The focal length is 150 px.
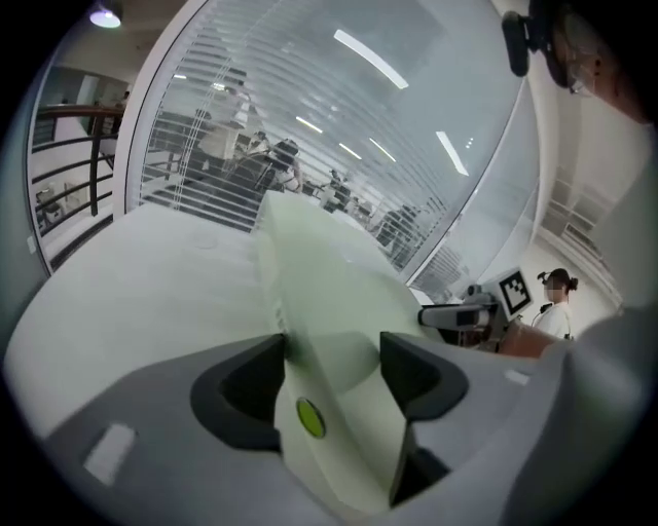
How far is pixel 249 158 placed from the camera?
0.948ft

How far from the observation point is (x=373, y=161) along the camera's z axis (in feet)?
1.239

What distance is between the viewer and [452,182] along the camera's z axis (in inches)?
18.82

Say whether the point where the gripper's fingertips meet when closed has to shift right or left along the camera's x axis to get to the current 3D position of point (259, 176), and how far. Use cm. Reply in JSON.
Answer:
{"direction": "left", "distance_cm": 17.6}

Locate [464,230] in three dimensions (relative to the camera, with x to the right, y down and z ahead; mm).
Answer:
(665, -139, 634)

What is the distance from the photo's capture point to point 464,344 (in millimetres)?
187

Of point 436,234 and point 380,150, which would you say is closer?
point 380,150

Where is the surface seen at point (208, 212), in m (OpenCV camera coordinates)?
(-0.306, -0.115, 0.317)

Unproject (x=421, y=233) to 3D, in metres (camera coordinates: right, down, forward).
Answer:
(0.367, -0.101, 0.582)

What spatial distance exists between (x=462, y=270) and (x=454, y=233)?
1.346ft

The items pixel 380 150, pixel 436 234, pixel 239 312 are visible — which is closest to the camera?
pixel 239 312

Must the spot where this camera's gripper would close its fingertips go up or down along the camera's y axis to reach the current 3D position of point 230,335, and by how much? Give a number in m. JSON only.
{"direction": "down", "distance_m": 0.043}

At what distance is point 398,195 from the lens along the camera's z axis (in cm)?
45.9

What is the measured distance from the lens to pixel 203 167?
10.23 inches

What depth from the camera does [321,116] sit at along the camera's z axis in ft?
0.923

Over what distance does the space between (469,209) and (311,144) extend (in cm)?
73.3

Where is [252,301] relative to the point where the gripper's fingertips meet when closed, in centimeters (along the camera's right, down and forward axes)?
(-13.2, 1.5, 11.4)

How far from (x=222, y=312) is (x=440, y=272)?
0.962 m

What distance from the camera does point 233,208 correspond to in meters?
0.336

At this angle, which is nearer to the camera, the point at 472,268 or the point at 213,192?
the point at 213,192

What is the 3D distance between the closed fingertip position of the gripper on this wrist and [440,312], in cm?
15.8

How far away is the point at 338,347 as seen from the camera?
0.274ft

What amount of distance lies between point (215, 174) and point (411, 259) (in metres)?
0.752

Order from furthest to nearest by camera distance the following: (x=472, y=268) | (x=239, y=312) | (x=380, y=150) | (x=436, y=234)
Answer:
(x=472, y=268), (x=436, y=234), (x=380, y=150), (x=239, y=312)

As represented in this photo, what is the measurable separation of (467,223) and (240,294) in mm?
929

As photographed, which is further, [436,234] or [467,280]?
[467,280]

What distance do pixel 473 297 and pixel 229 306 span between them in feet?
1.294
